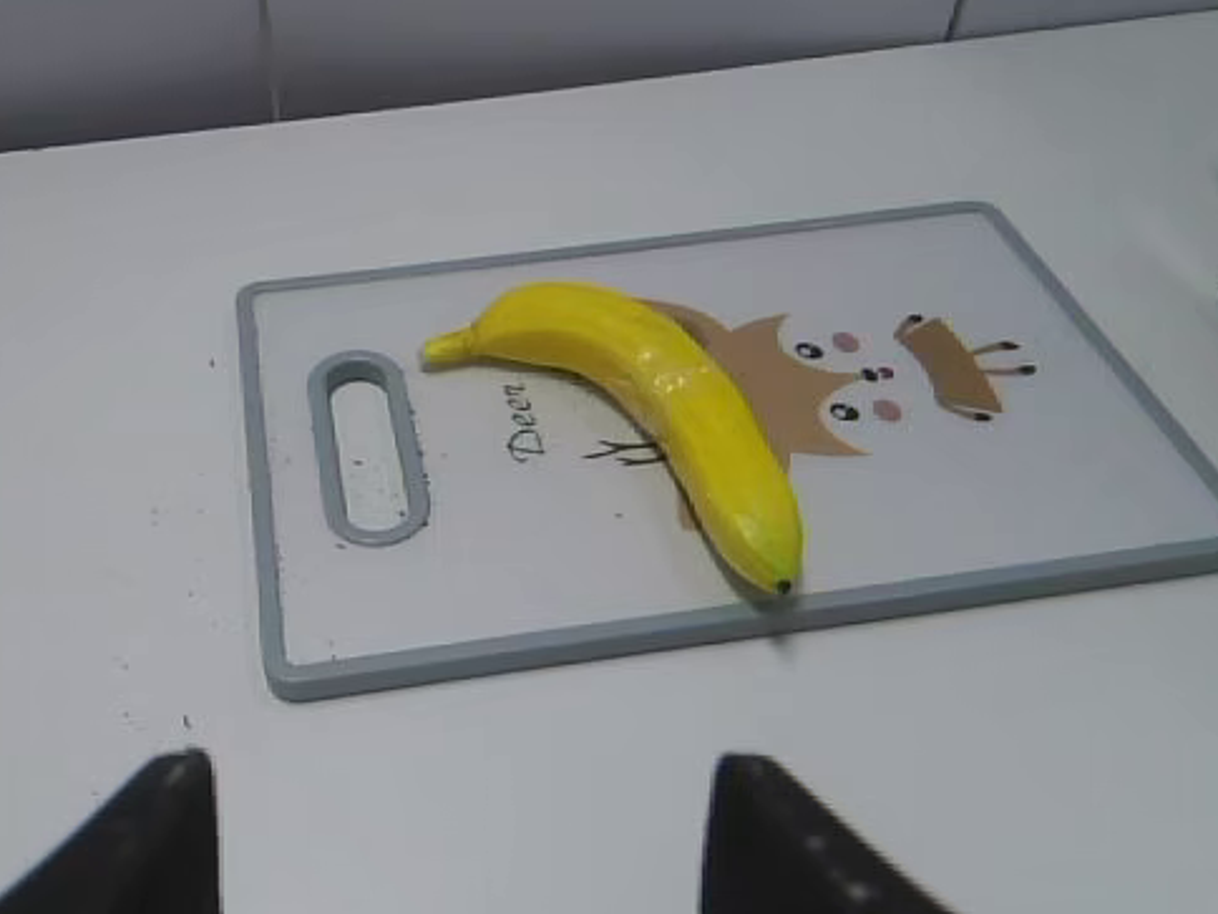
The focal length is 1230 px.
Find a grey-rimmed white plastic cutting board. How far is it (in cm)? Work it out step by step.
Pixel: (288, 489)
Edge pixels: (255, 495), (1148, 392)
Apparent size = √((1148 − 255)² + (495 − 392)²) = 899 px
Real size ≈ 36.3 cm
Distance from the camera = focal length × real size / apparent size = 1230 × 36.3 / 899 = 49.7 cm
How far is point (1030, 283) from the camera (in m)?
0.556
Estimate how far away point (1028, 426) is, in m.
0.496
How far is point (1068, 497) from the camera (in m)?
0.470
